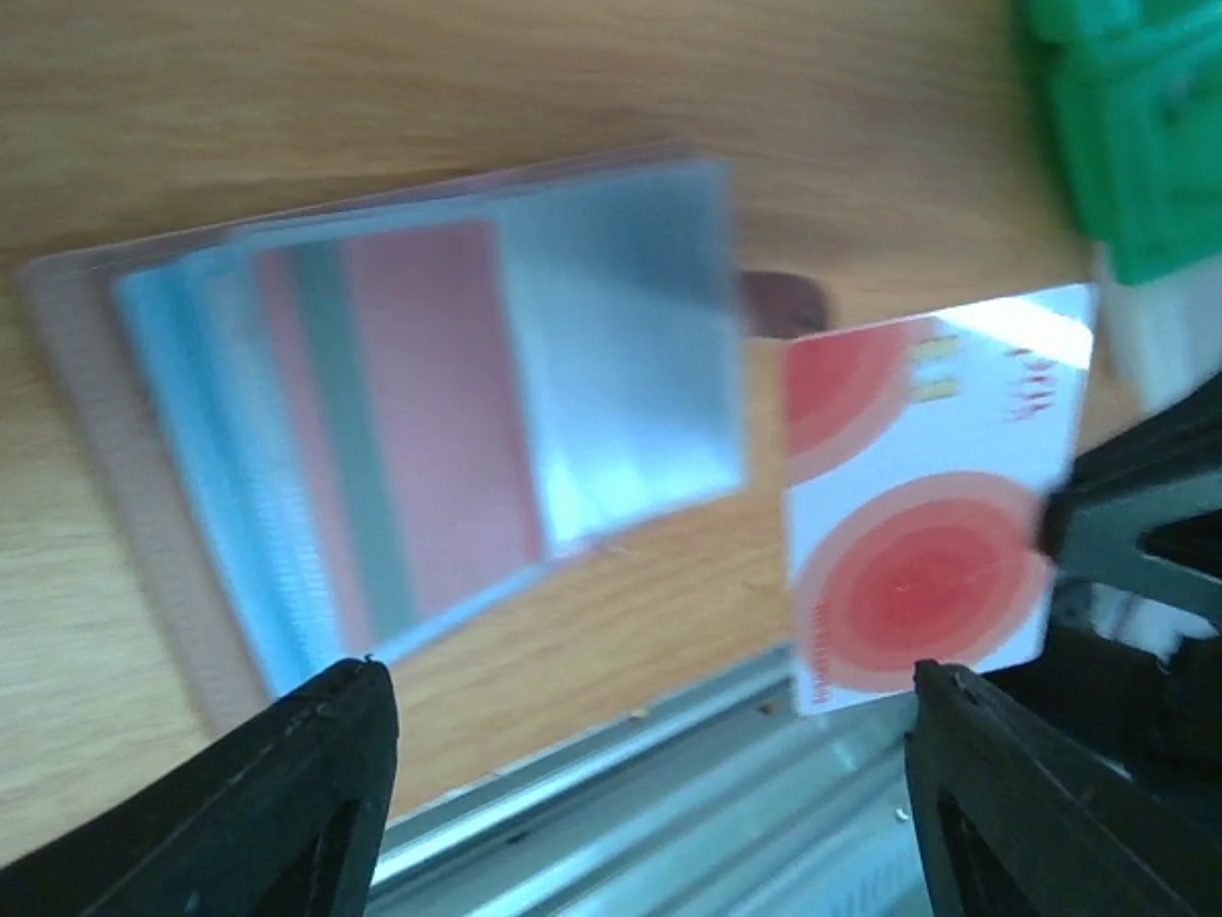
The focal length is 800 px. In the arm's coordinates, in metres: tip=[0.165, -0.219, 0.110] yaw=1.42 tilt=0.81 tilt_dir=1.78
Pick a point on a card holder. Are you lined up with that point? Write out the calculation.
Card holder: at (410, 430)
Going straight down, the gripper lands at: (332, 525)
Error right in the picture ≈ 0.018 m
Error up in the picture ≈ 0.017 m
Picture right, in the arm's axes = (cos(yaw), sin(yaw)) = (cos(1.42), sin(1.42)) = (0.150, 0.989)
Picture up, in the arm's axes = (-sin(yaw), cos(yaw)) = (-0.989, 0.150)
Move = error right * picture right + error up * picture up = 0.018 * (0.150, 0.989) + 0.017 * (-0.989, 0.150) = (-0.014, 0.020) m
New position = tip + move = (0.165, -0.219) + (-0.014, 0.020) = (0.151, -0.199) m
Distance to move = sqrt((-0.014)^2 + 0.020^2) = 0.024 m
Lined up (within 0.02 m)? 0.024 >= 0.02, so no
